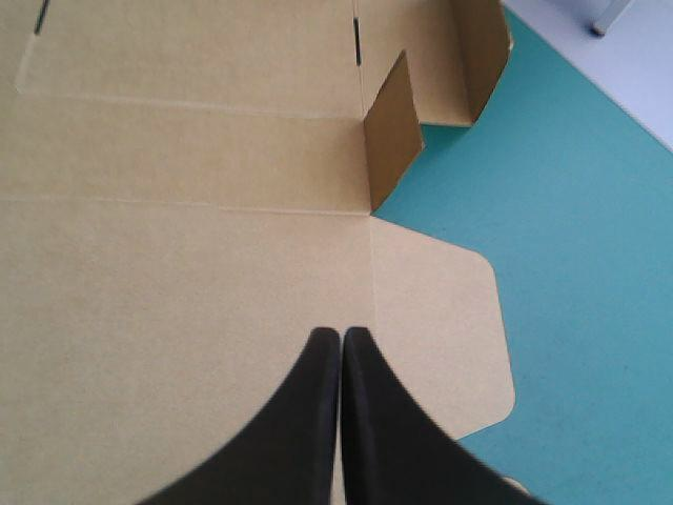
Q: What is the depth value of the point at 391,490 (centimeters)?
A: 6.1 cm
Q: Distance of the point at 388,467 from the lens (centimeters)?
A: 6.7 cm
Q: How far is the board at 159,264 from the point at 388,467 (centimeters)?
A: 32.6 cm
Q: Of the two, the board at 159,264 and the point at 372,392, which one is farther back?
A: The board at 159,264
